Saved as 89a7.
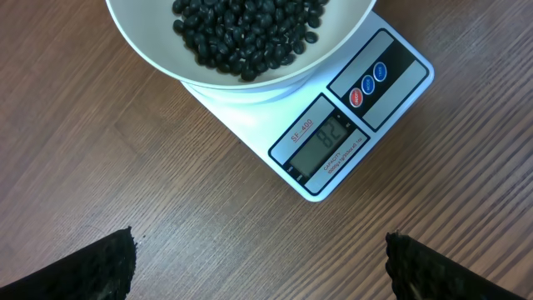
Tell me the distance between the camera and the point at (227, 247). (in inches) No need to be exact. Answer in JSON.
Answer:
{"estimate_in": 10}
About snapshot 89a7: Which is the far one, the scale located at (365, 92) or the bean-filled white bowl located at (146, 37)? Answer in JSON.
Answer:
{"estimate": "scale"}
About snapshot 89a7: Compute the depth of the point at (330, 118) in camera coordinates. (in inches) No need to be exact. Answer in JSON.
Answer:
{"estimate_in": 9}
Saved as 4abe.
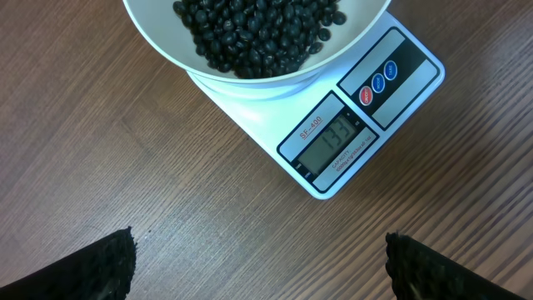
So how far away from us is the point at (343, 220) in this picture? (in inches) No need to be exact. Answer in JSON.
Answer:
{"estimate_in": 9}
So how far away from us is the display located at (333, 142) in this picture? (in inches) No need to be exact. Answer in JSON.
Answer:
{"estimate_in": 9}
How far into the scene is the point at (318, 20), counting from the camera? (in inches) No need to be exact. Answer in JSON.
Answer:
{"estimate_in": 8}
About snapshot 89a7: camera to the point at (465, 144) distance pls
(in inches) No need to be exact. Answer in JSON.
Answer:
{"estimate_in": 9}
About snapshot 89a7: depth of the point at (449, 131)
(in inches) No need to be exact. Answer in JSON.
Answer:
{"estimate_in": 9}
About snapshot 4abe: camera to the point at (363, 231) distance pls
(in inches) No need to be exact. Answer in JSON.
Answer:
{"estimate_in": 9}
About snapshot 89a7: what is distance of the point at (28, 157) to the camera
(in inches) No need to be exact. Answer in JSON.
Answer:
{"estimate_in": 11}
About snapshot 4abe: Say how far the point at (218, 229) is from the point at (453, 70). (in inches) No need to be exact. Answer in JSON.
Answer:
{"estimate_in": 10}
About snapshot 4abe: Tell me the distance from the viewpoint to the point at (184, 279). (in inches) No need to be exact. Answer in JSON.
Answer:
{"estimate_in": 10}
